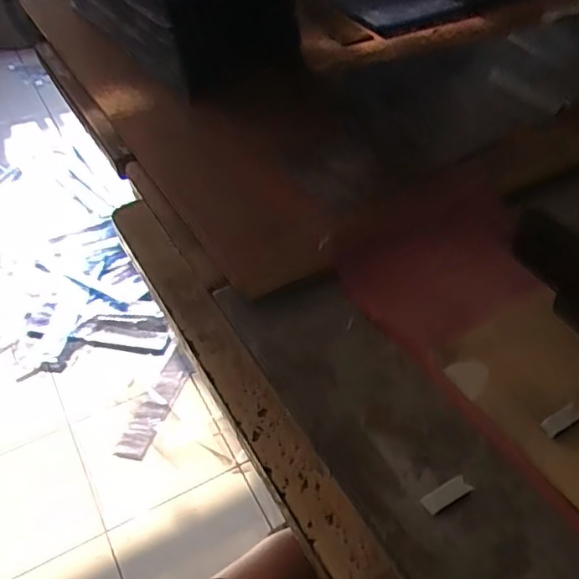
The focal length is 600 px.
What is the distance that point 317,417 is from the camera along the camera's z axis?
0.403 metres

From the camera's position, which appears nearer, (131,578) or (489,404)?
(489,404)

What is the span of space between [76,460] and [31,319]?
19.89 inches

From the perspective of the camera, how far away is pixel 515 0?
875 millimetres

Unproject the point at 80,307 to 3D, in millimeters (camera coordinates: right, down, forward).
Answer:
(-580, 55, 1748)

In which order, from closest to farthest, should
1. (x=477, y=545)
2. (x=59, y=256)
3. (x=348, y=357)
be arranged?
(x=477, y=545), (x=348, y=357), (x=59, y=256)

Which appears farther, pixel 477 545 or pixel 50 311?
pixel 50 311

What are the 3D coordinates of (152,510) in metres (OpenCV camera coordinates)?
(-0.302, 0.494, 1.348)

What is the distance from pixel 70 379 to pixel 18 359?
0.580 feet

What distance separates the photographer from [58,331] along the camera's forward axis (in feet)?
5.604

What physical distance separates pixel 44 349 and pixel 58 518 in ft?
1.630

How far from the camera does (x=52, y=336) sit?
170.7 centimetres

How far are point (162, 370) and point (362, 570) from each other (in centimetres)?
132.0

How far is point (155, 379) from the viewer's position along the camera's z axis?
1595 mm

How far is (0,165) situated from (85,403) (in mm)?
1268

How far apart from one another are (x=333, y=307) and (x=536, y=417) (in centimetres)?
16.6

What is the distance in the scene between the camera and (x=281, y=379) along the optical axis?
0.429 m

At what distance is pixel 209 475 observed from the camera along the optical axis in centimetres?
138.4

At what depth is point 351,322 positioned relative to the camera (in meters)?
0.452

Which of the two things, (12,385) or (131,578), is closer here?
(131,578)

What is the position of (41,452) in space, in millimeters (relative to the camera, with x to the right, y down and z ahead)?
(-573, 383, 1440)

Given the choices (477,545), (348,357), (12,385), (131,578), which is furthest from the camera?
(12,385)

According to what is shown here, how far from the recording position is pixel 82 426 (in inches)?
59.13
